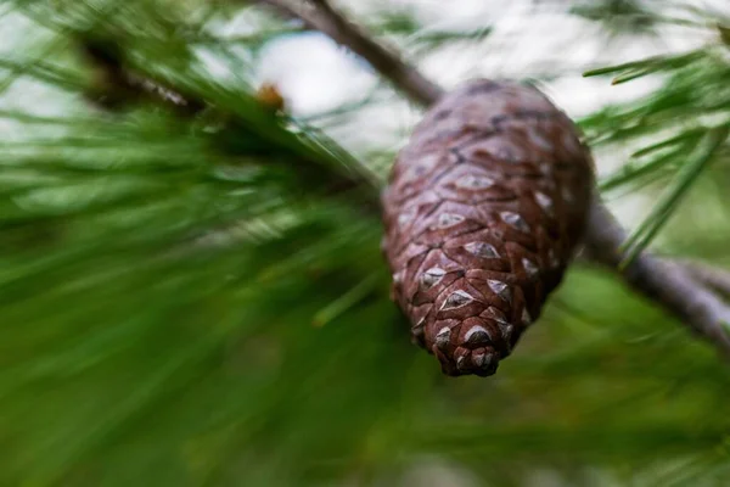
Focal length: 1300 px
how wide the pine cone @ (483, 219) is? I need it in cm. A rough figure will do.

Something like 4cm.

